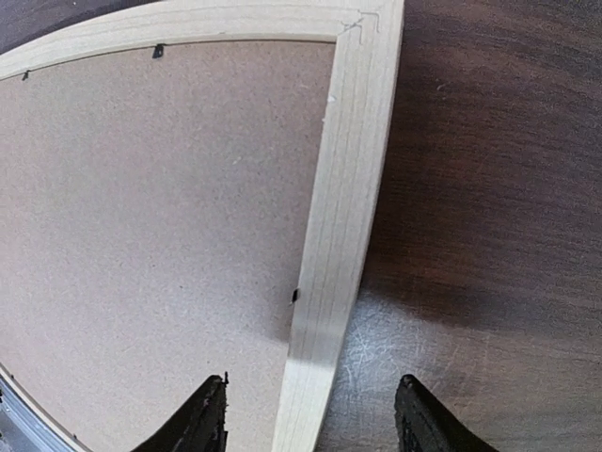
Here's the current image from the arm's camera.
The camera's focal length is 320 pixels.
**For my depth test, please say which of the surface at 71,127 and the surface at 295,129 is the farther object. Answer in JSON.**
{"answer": "surface at 71,127"}

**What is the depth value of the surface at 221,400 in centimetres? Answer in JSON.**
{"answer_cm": 9}

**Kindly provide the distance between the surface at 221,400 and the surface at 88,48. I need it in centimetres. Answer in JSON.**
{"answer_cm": 18}

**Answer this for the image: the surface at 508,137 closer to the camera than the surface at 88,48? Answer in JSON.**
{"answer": true}

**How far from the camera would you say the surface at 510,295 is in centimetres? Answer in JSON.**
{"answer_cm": 10}

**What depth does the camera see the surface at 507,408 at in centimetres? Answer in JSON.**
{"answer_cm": 11}

